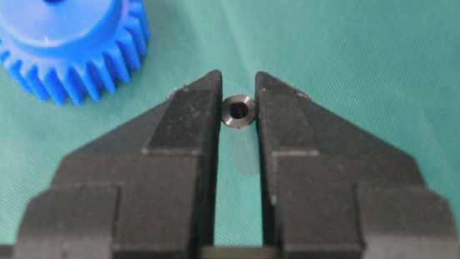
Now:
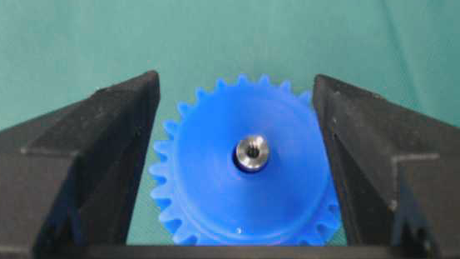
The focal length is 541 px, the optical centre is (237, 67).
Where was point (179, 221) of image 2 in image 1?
[11, 55]
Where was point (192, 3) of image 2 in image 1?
out of view
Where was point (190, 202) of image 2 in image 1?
[11, 30]
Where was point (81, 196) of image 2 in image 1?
on the gripper
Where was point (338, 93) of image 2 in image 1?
on the gripper
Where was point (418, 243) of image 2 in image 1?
on the gripper
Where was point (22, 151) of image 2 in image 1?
on the gripper
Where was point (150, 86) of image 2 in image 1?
on the gripper
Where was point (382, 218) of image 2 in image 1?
on the gripper
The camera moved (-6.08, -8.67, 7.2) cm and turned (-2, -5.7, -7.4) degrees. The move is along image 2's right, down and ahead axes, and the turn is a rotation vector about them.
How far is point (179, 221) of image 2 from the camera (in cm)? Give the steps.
Same point in image 1: (11, 55)
Lens distortion: small
With the camera's turn undone = (11, 55) rotated by (2, 5.7, 7.4) degrees = (76, 12)
Disparity in y = 12 - 221 = -209 px
Pixels from centre = 12 - 67 = -55 px
Depth = (focal length × move down - pixels from centre × move ahead) / disparity = (541 × (-8.67) - (-55) × 7.2) / (-209) = (-4690.47 - (-396)) / (-209) = -4294.47 / (-209) = 20.5 cm
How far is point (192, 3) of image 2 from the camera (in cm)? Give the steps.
Same point in image 1: out of view, so can't triangulate
Depth by eye ≈ 27.8 cm
